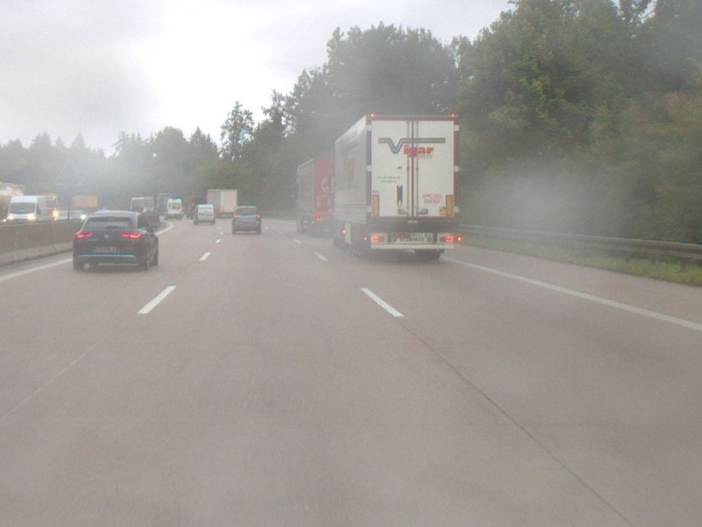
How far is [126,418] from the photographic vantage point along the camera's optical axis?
8.62m

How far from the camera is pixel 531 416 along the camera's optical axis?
8811mm

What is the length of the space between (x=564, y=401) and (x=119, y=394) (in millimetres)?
3667

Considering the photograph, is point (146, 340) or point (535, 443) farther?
point (146, 340)

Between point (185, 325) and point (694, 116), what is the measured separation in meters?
22.1

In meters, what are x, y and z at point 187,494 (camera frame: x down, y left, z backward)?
(1.20, 0.90, -6.41)

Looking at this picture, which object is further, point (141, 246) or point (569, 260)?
point (569, 260)

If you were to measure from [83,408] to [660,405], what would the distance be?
4.48 m

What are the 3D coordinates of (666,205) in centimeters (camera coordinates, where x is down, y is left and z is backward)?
(-171, -962, -3621)

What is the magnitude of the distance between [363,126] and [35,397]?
22.8 meters

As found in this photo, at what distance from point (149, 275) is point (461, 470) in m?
19.7

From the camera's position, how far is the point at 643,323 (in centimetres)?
1607

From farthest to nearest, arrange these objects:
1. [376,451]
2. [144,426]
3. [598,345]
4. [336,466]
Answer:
[598,345] > [144,426] > [376,451] > [336,466]

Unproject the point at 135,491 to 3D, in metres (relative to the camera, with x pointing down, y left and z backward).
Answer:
(1.18, 1.18, -6.37)

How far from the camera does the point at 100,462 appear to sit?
7.11m

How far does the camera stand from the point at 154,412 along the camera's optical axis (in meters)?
8.80

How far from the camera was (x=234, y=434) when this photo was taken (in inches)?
314

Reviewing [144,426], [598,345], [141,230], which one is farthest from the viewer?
[141,230]

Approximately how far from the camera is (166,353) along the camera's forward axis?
1230cm

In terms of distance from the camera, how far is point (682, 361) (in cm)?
1204

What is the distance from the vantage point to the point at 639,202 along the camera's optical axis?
39.1 metres

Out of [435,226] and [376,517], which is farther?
[435,226]

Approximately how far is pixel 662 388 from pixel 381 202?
70.5 ft
